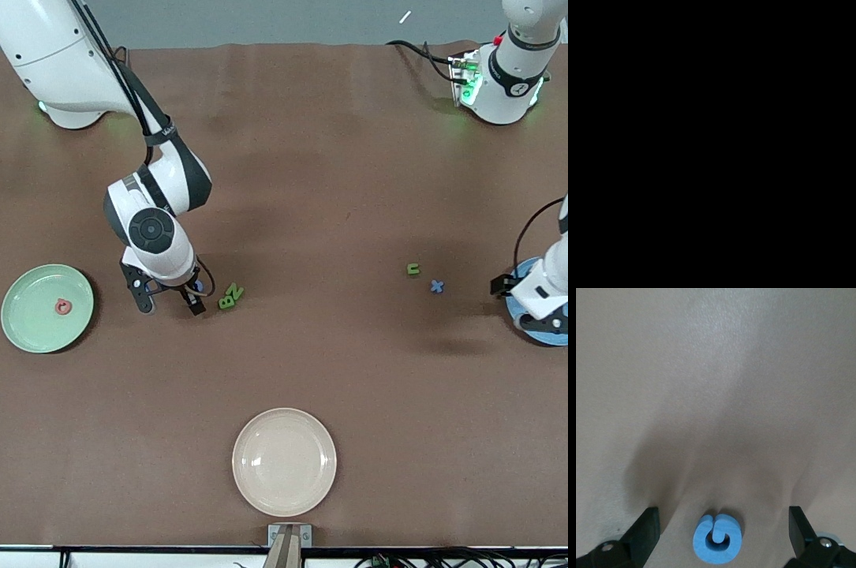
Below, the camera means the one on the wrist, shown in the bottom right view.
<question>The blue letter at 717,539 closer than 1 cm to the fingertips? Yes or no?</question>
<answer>no</answer>
